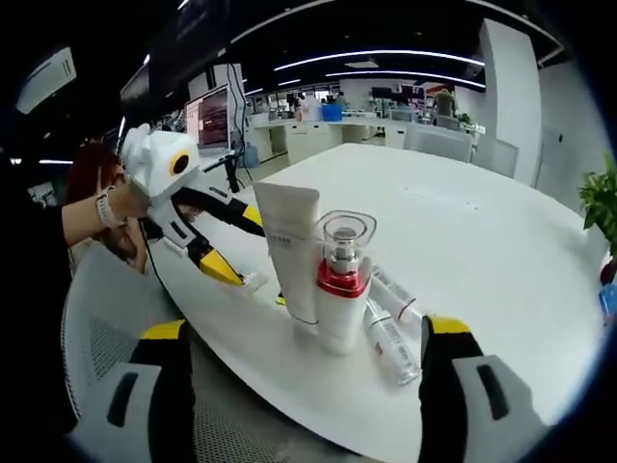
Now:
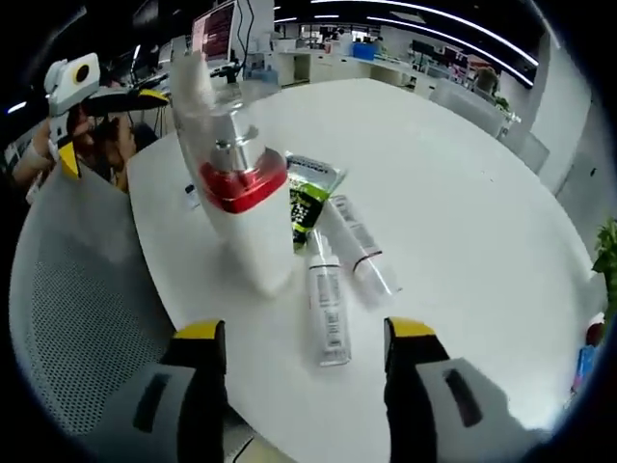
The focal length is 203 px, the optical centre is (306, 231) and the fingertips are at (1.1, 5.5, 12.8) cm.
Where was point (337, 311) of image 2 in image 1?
[401, 346]
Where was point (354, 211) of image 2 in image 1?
[387, 275]
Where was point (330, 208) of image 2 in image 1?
[370, 278]
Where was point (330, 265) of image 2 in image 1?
[383, 318]
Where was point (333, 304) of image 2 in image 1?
[396, 342]
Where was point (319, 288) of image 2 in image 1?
[384, 335]
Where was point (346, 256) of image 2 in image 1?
[391, 309]
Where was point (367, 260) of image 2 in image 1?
[408, 308]
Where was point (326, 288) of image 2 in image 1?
[386, 334]
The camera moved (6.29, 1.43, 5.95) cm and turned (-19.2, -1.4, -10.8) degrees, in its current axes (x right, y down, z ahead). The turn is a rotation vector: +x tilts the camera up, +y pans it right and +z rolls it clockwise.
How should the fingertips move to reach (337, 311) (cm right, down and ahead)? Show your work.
In image 1: (401, 346)
Lens distortion: too large to triangulate
Depth by eye ≈ 14.3 cm
Right of the camera ≈ 2.3 cm
Down from the camera ≈ 6.1 cm
Offset = (right, down, depth) − fingertips = (2.3, 6.1, 14.3) − (1.1, 5.5, 12.8) = (1.2, 0.6, 1.5) cm
Between the fingers? no
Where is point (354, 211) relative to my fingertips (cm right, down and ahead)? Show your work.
In image 1: (387, 275)
Lens distortion: too large to triangulate
Depth by eye ≈ 20.3 cm
Right of the camera = (x − centre x) × depth ÷ focal length = (354 − 306) × 20.3 ÷ 203 = 4.8 cm
Down from the camera = (y − centre y) × depth ÷ focal length = (211 − 231) × 20.3 ÷ 203 = -2.0 cm
Offset = (right, down, depth) − fingertips = (4.8, -2.0, 20.3) − (1.1, 5.5, 12.8) = (3.7, -7.5, 7.5) cm
Between the fingers? no
